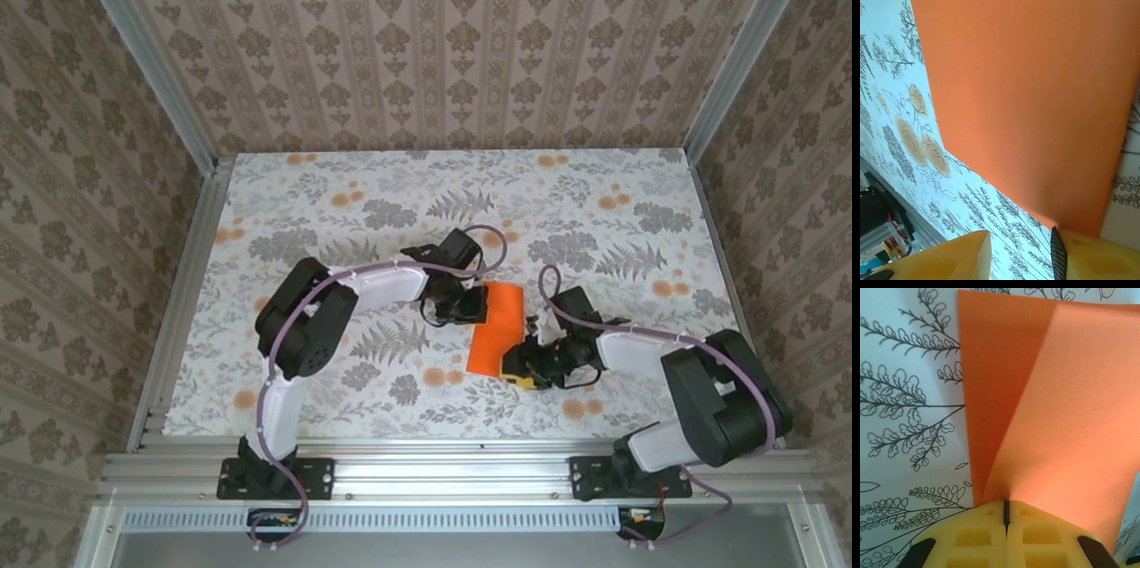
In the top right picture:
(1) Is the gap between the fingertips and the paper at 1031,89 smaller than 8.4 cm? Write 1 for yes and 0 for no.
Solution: 1
